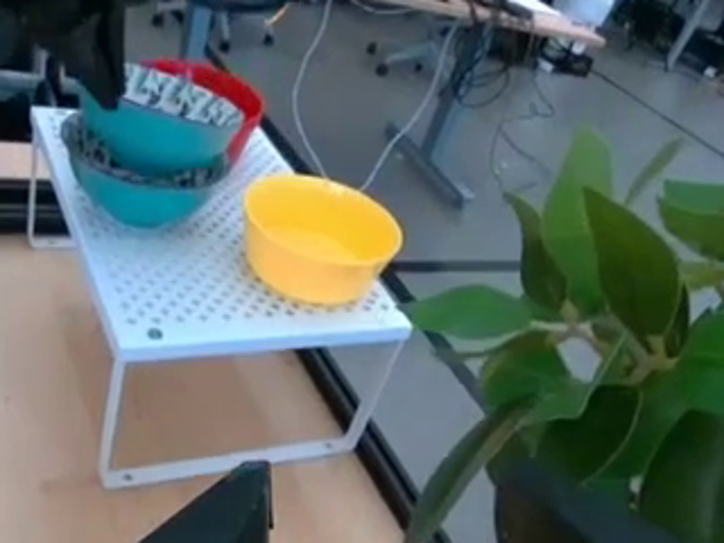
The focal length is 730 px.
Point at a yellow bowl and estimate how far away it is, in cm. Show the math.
Location: (320, 236)
Edge pixels: (244, 232), (399, 252)
Apparent span = √((399 − 244)² + (252 − 232)²) = 156 px
Actual span ≈ 11.2 cm
Depth = focal length × actual span / apparent span = 730 × 11.2 / 156 = 52.4 cm
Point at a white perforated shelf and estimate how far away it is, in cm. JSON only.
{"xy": [236, 290], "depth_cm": 51.5}
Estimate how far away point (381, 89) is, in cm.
395.5
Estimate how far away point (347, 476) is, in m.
0.600
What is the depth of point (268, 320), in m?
0.500
